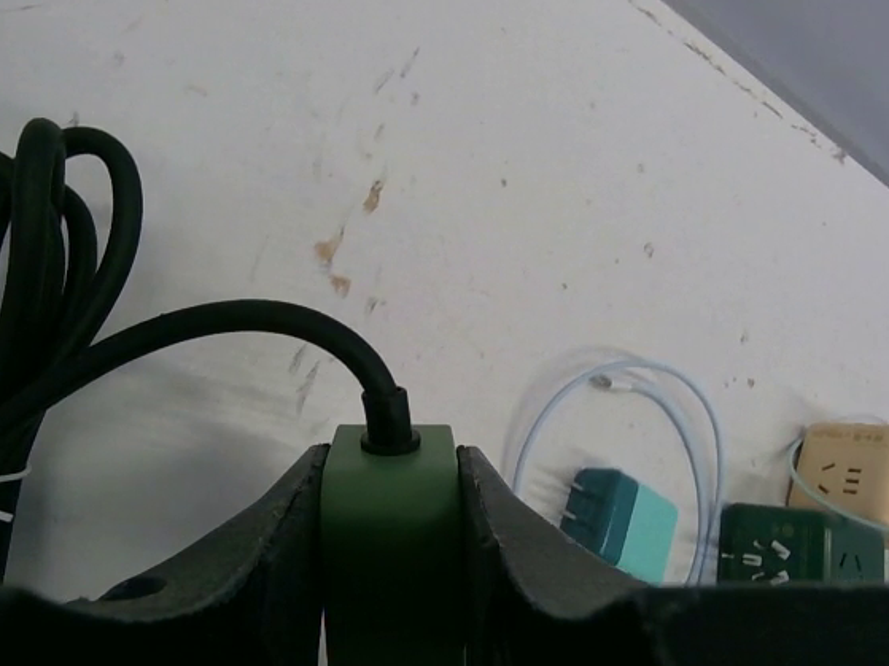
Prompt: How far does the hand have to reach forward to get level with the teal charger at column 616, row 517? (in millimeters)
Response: around 41 mm

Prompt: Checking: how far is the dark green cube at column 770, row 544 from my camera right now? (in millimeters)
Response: around 306 mm

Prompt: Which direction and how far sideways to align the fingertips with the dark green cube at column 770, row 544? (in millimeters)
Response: 176 mm right

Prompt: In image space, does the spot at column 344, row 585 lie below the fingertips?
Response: yes

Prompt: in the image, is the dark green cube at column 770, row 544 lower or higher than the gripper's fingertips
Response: lower

